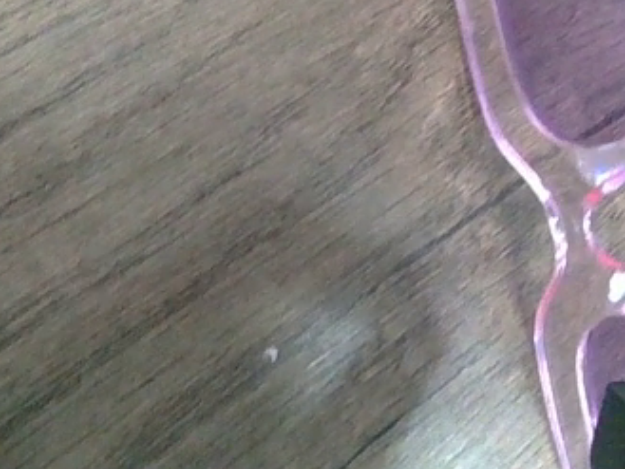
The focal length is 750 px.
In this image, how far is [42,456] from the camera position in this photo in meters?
0.104

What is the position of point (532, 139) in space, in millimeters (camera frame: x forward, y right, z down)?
(127, 37, -16)

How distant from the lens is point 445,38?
0.396 ft

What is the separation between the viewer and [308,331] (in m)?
0.116

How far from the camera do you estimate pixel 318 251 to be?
11.5cm

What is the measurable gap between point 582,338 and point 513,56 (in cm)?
5.0

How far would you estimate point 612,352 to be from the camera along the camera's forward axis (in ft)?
0.447

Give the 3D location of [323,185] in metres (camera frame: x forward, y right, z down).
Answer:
(0.115, 0.002, -0.008)

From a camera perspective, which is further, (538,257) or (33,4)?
(538,257)

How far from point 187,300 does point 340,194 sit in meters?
0.029

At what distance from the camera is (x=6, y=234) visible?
0.328ft

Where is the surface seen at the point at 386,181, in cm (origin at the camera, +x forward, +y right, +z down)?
(11.9, 1.2, -0.9)

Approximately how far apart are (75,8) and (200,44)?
0.018 meters

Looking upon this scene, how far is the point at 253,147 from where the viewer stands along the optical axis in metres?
0.111

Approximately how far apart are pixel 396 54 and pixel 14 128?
0.194 feet

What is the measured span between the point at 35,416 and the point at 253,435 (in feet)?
0.104

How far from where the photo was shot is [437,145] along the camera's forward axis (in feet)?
0.398

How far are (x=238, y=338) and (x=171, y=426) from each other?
0.016 meters

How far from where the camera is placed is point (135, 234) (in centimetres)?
10.6
